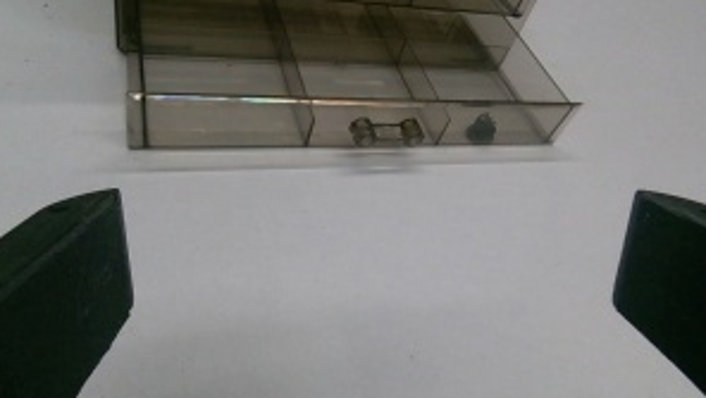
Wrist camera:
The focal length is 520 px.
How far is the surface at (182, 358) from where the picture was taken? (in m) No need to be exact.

around 0.17 m

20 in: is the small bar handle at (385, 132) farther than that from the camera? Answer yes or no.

no

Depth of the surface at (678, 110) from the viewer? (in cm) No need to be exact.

around 38 cm

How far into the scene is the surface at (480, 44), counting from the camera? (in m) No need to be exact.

around 0.35 m

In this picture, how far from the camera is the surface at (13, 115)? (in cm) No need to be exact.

around 22 cm

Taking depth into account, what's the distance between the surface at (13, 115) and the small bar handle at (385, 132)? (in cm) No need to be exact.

around 16 cm

